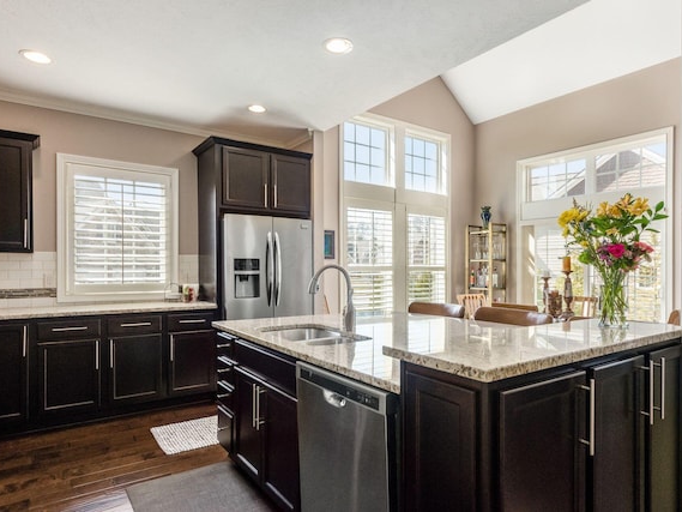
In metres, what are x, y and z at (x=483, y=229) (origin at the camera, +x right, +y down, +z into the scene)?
(2.12, -0.39, 6.44)

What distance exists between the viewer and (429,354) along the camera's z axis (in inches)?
54.4

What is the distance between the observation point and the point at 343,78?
346 centimetres

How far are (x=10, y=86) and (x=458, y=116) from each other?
5.57m

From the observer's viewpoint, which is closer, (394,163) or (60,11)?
(60,11)

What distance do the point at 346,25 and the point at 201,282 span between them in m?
2.92

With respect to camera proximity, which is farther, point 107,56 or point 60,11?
point 107,56

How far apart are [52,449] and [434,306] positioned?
2.91 m

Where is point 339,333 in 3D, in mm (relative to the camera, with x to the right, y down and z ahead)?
(-5, 442, 2486)

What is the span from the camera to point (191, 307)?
158 inches

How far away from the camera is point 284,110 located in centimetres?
422

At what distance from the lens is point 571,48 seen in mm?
5241

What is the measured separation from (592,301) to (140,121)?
199 inches

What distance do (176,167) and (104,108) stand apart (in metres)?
0.81

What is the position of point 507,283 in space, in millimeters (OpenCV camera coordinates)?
(2460, 407, 6395)

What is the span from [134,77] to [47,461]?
279 centimetres

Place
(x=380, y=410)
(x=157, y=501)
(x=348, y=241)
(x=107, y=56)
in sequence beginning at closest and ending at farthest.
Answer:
(x=380, y=410) < (x=157, y=501) < (x=107, y=56) < (x=348, y=241)

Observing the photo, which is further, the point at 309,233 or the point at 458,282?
the point at 458,282

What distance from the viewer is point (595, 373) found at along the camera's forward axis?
1.46 m

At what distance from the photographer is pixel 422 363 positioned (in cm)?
137

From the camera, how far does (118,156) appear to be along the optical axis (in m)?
4.30

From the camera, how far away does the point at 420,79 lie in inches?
135

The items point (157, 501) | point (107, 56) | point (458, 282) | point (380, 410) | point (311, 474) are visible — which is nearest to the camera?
point (380, 410)
